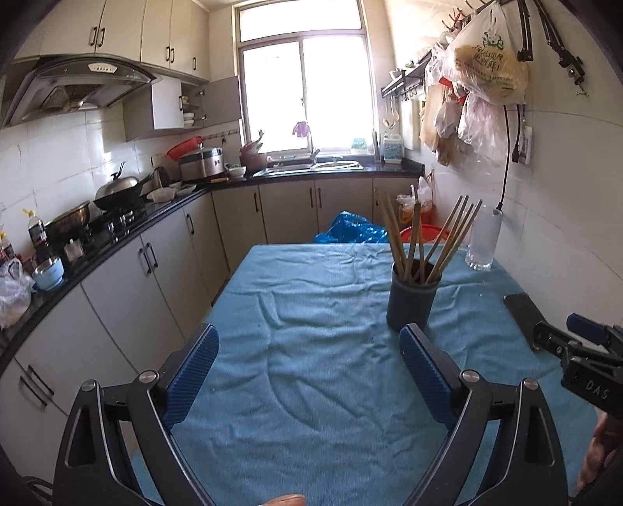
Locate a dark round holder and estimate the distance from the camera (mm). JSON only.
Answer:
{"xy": [412, 301], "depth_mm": 329}

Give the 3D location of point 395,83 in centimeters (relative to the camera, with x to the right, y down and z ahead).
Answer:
(55.9, -114.7, 118.3)

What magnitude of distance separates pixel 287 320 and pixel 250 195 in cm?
127.9

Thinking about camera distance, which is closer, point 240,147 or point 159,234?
point 159,234

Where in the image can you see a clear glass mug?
(483, 241)

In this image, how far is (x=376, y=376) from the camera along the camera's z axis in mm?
296

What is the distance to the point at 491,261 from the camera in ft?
1.622

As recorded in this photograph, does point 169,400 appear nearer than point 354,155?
Yes

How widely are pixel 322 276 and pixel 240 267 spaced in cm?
21.4

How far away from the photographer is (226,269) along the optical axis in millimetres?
1792

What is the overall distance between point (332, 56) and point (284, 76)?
1.491ft

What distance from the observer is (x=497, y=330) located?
1.065 ft

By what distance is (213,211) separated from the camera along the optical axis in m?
1.569

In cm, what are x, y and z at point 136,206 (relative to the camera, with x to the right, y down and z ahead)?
(-96.8, -29.6, 105.9)

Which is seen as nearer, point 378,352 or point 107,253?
point 378,352

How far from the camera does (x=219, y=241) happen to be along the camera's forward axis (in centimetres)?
168.7

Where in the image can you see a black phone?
[523, 315]

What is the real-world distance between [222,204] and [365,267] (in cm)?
131.3

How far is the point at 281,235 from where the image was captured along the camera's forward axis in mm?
1642

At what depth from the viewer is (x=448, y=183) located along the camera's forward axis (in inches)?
39.99
